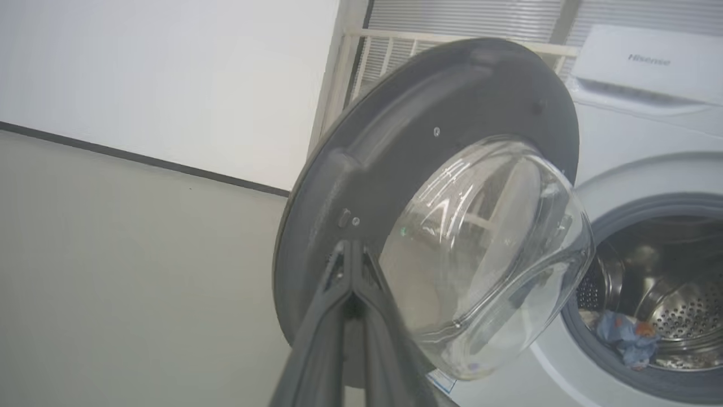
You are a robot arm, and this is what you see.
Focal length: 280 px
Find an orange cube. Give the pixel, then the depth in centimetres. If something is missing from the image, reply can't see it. can't see it
